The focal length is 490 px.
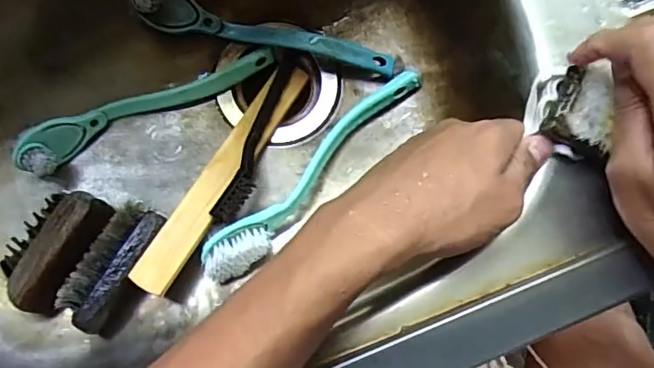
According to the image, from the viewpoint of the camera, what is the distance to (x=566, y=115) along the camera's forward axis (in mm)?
290

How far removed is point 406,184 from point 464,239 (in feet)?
0.14

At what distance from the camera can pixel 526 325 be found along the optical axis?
29.5 cm

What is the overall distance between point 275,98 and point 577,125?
238 millimetres

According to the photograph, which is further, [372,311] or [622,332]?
[622,332]

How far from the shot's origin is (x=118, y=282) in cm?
37.2

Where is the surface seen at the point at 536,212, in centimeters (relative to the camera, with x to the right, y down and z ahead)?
(13.0, 1.8, 31.2)

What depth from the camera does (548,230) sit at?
1.018ft

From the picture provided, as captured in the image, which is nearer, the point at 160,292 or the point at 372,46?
the point at 160,292

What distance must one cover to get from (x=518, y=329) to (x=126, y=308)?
0.28m

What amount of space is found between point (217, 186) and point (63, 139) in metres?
0.13

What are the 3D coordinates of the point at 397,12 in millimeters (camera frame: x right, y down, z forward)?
(62, -151, 433)

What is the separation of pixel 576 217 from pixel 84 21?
42.3 centimetres

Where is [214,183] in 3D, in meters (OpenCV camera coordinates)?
(-0.091, 0.000, 0.394)

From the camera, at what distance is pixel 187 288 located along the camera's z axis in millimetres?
401

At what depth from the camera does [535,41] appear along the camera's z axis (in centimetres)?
32.9

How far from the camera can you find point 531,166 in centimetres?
29.5

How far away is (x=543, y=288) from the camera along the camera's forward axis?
0.30 metres

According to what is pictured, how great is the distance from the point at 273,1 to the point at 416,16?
0.424 feet

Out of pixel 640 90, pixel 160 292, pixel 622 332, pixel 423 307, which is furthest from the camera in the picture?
pixel 622 332

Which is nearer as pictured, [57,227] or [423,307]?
[423,307]

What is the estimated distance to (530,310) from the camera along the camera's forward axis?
297 millimetres

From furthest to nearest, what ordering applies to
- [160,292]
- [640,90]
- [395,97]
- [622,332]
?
[622,332], [395,97], [160,292], [640,90]
